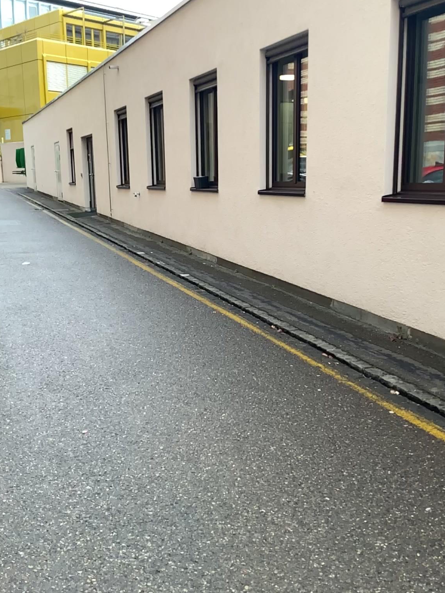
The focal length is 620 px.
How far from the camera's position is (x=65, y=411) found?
3.88 metres

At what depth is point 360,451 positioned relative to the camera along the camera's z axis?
346 cm

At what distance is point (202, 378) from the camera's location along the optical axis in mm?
4570

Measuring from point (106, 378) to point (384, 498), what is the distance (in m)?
2.23

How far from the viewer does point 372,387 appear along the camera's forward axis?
4475mm

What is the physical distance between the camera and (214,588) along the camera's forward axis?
2.31m

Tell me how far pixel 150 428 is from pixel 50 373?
3.93 ft

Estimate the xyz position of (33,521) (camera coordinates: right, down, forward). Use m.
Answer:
(-0.81, 0.97, 2.71)

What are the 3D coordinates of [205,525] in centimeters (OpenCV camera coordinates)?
(-7, 99, 271)

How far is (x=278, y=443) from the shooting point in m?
3.54

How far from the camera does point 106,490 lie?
2.98m

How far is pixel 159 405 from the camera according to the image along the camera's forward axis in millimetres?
4036

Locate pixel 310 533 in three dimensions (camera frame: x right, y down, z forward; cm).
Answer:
(38, 101, 267)

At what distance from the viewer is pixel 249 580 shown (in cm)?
236
